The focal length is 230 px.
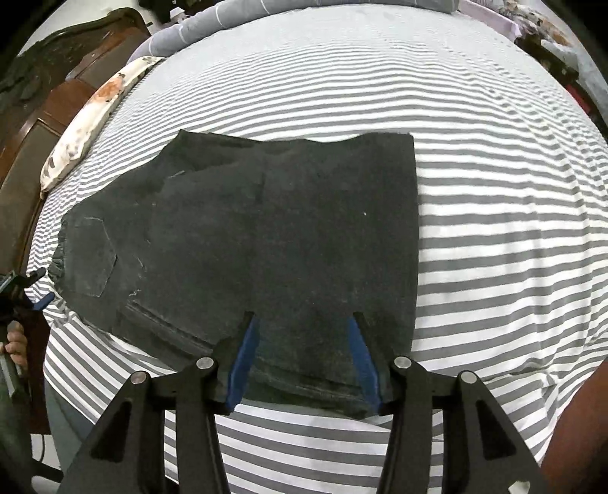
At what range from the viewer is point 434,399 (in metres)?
0.062

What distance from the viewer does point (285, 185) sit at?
18.3 cm

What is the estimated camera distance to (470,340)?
0.416ft

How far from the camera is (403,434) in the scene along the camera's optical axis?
4.5cm

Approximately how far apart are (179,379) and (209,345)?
4.00 inches

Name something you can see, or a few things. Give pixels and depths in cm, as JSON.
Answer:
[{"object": "striped bed", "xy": [494, 236], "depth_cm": 14.3}]

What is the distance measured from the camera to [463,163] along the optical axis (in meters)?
0.168

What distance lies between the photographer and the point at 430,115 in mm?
194

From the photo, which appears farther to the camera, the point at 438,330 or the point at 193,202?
the point at 193,202

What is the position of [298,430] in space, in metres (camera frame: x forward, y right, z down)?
(0.131, -0.003, 0.122)

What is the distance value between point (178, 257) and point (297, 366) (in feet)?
0.447

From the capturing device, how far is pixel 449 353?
128 mm

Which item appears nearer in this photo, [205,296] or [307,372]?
[307,372]

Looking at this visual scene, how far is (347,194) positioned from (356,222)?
0.024 m

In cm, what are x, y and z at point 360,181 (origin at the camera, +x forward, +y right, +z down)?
(16.9, 4.4, -5.8)

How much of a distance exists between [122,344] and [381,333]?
271mm

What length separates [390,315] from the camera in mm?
140

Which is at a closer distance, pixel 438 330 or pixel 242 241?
pixel 438 330
